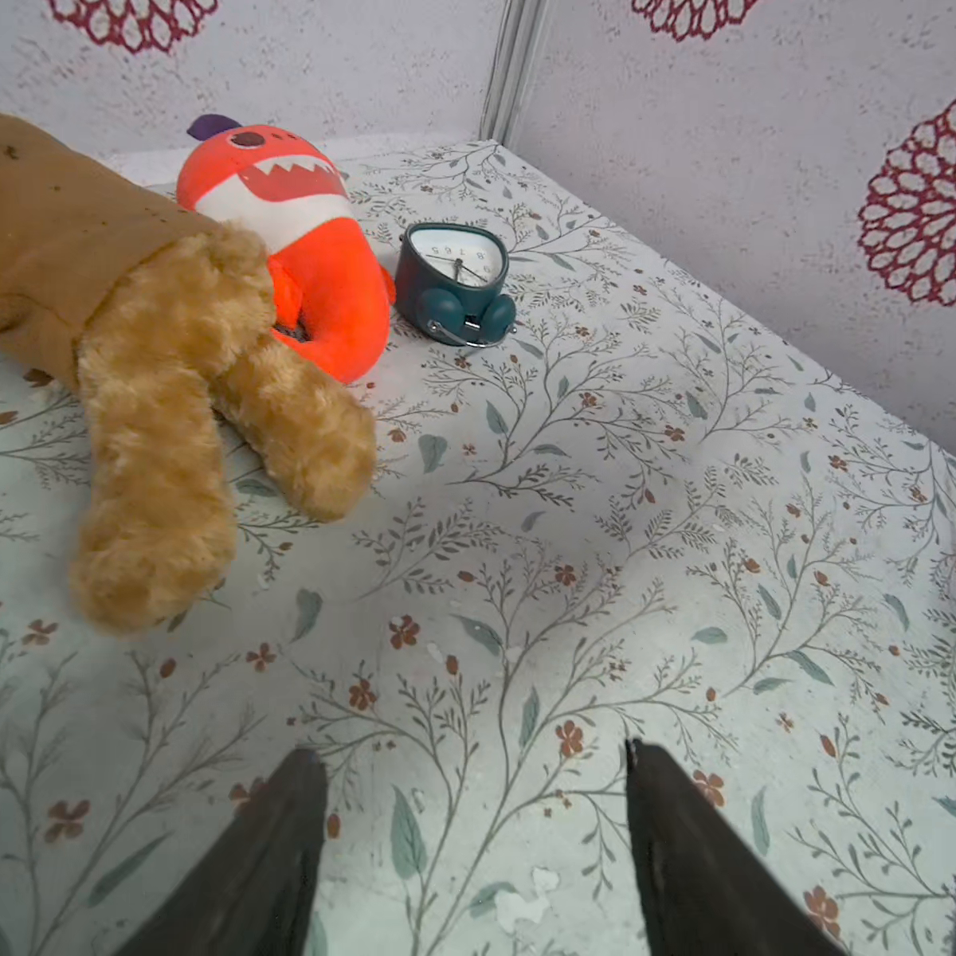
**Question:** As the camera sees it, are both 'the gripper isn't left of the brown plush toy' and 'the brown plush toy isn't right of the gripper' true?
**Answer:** yes

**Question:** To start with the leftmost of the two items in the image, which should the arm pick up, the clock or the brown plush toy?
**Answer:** the brown plush toy

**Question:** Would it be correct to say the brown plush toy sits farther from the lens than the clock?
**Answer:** no

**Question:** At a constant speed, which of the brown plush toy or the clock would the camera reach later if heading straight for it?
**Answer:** the clock

